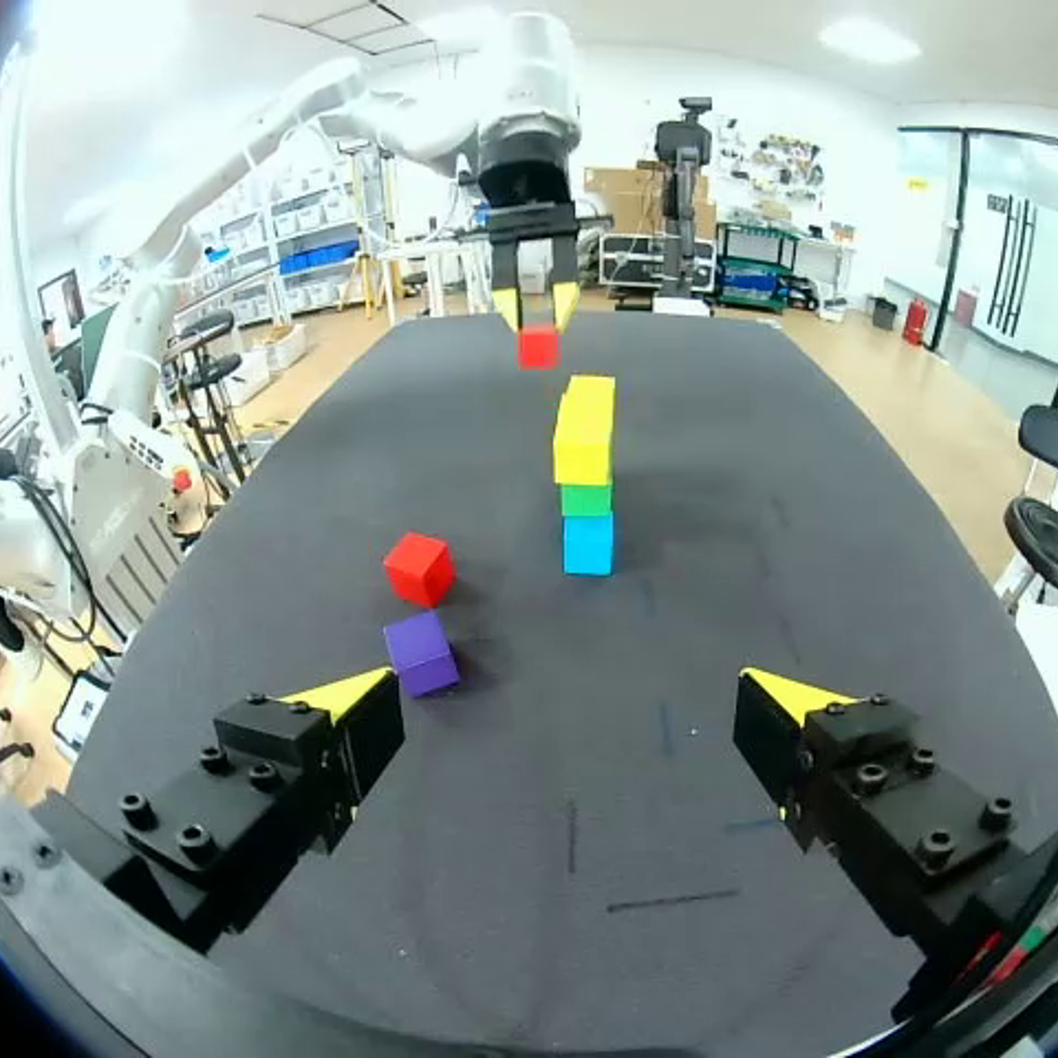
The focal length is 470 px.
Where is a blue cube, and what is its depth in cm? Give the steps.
Pixel: (587, 552)
Endpoints: (589, 516), (589, 574)
Size in the image = 574 − 516 = 58 px
Actual size ≈ 3.7 cm
Distance from the camera = focal length × actual size / size in the image = 470 × 3.7 / 58 = 30.0 cm
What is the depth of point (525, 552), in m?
0.310
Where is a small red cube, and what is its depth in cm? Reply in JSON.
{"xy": [538, 342], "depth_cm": 35.1}
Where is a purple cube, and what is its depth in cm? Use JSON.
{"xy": [417, 640], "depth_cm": 21.7}
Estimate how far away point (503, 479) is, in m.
0.373
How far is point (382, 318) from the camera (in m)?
3.384
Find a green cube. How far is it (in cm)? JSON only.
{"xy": [583, 501], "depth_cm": 27.9}
